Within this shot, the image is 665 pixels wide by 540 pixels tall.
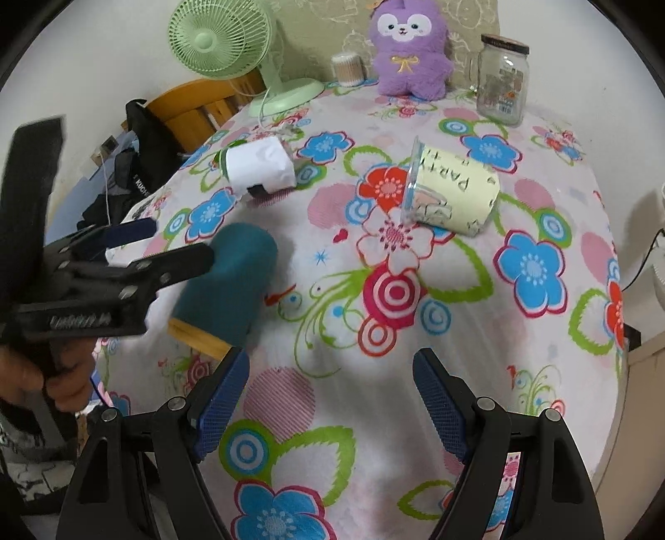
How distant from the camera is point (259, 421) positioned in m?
0.17

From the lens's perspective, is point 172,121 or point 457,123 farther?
point 172,121

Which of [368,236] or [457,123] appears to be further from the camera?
[457,123]

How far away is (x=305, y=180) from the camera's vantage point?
27.6cm

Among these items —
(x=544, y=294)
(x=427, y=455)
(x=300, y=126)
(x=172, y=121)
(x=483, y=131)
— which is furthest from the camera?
(x=172, y=121)

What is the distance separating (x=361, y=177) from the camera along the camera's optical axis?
0.840 feet

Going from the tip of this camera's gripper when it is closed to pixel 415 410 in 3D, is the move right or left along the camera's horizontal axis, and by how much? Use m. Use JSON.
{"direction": "right", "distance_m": 0.054}

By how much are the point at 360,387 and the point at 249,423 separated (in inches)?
3.53

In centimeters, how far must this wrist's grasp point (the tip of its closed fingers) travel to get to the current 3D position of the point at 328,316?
6.6

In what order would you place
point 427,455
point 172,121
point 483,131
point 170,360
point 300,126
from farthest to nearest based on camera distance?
point 172,121 > point 300,126 > point 483,131 > point 170,360 > point 427,455

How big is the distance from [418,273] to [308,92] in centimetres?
44.5

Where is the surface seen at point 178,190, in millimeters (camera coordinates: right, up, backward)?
(-264, 164, -365)

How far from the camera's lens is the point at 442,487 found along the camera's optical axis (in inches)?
4.58

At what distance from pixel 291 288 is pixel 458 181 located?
156mm

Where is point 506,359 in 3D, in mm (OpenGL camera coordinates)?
(124, -53, -144)

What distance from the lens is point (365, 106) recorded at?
342 mm

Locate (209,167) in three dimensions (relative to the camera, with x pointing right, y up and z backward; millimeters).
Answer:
(-206, 200, -367)

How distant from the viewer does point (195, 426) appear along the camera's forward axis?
63mm

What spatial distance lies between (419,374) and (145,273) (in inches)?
5.26

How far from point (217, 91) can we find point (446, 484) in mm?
888

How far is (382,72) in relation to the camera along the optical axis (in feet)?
1.02

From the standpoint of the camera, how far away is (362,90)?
0.38 metres

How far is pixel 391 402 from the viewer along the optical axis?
0.15m

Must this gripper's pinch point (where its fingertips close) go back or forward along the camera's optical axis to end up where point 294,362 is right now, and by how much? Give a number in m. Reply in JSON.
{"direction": "forward", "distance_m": 0.054}

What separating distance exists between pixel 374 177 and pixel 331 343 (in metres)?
0.18

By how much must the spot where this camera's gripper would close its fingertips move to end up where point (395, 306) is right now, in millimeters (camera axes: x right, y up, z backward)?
(47, 20, -55)

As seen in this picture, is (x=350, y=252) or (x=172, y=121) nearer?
(x=350, y=252)
